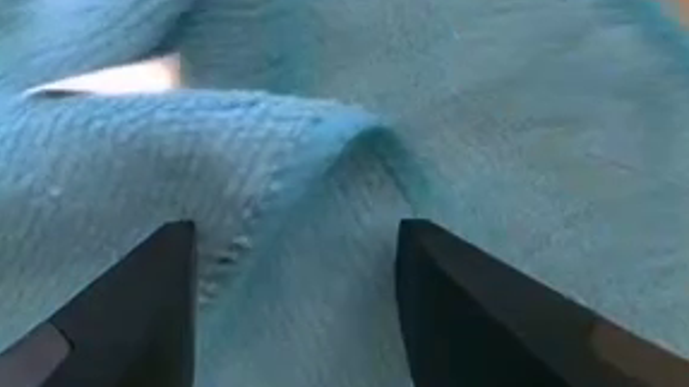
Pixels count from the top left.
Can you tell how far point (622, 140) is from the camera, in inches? ~4.4 in
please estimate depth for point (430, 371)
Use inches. ~3.8 in
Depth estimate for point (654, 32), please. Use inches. ~4.3 in
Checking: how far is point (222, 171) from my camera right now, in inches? ~4.3 in
